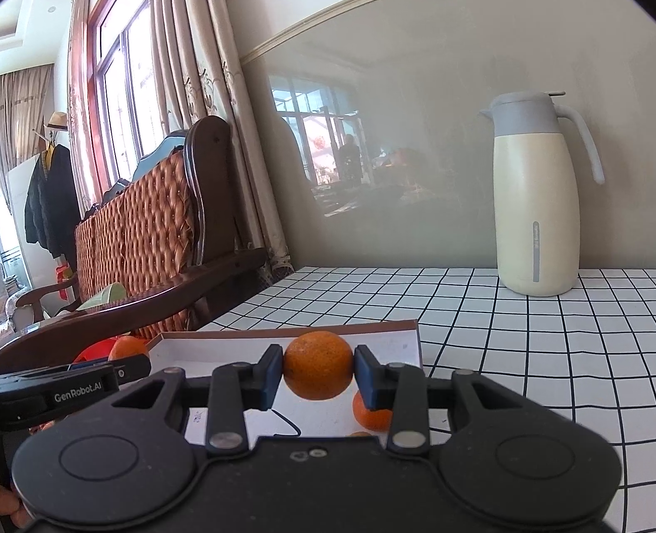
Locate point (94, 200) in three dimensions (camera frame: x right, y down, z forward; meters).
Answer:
(-1.392, -0.414, 1.452)

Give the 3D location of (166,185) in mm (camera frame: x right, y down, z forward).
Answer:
(-389, -201, 665)

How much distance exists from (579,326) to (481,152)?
0.320m

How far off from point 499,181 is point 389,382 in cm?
36.9

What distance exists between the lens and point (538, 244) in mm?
325

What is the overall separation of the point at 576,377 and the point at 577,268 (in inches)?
8.19

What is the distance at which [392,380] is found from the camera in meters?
0.095

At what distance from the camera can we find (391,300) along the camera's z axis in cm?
45.0

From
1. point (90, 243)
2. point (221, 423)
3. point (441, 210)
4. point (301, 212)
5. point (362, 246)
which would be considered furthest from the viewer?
point (90, 243)

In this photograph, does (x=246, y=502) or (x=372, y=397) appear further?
(x=372, y=397)

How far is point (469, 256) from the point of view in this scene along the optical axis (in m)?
0.521

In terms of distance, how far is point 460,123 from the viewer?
0.453 m

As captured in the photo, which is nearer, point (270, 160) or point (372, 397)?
point (372, 397)

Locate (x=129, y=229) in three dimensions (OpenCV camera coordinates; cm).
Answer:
(-63.6, -12.5, 84.9)

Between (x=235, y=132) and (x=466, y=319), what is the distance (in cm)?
62.6

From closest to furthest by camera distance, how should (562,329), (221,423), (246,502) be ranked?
(246,502) → (221,423) → (562,329)

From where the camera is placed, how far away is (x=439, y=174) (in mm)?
507

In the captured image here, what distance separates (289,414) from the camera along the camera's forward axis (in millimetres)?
255

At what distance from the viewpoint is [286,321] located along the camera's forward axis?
1.487 ft

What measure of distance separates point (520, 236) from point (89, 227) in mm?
1710

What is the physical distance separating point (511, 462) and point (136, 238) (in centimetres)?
98.1

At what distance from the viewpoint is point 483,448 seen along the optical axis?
0.161 ft

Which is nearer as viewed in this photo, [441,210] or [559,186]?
[559,186]
